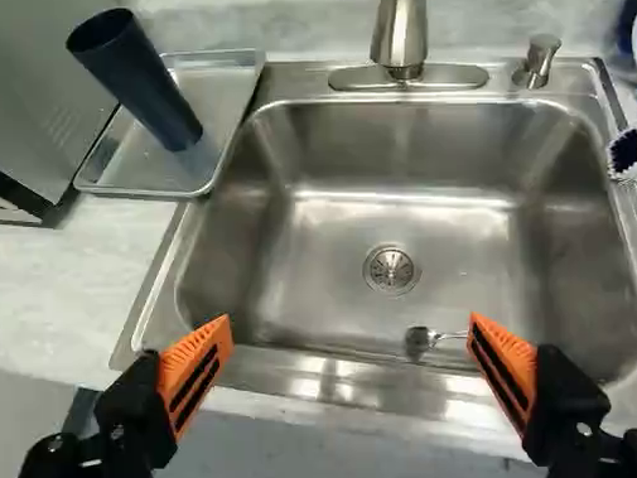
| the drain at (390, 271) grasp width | 0.102 m |
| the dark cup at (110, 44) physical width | 0.076 m |
